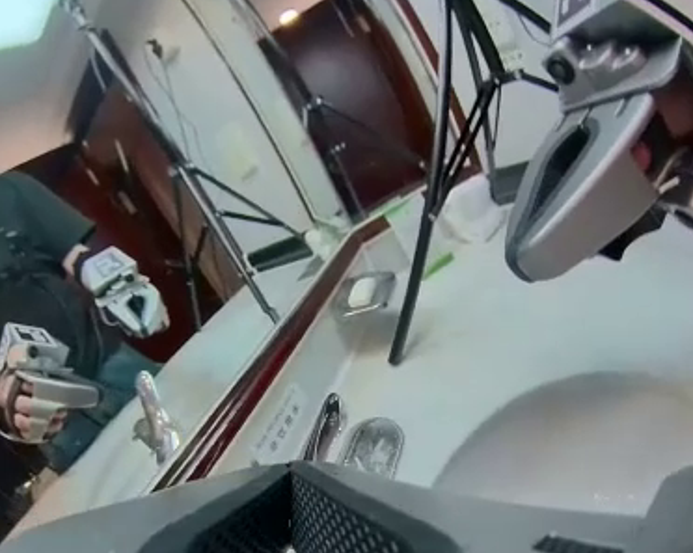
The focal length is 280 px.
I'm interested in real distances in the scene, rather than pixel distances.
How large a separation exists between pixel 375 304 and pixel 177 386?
50.0 cm

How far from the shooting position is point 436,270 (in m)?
0.562

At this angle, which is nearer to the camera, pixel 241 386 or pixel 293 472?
pixel 293 472

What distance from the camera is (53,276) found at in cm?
45.4

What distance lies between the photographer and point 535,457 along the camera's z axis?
0.207m

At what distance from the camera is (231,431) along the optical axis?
216 millimetres

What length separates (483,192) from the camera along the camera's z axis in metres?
0.628

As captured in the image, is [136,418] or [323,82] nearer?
[136,418]

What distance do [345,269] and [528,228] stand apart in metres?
0.347

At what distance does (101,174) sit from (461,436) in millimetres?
1992

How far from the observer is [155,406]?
0.260 meters

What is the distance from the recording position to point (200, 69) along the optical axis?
733 mm

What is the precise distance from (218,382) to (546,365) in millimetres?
537

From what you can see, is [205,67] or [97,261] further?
[205,67]

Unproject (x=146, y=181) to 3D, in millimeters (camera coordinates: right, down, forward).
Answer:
(-1159, -617, 1402)

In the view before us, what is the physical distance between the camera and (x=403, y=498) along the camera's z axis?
0.225 ft

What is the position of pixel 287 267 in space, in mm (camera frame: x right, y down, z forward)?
(-196, -34, 938)

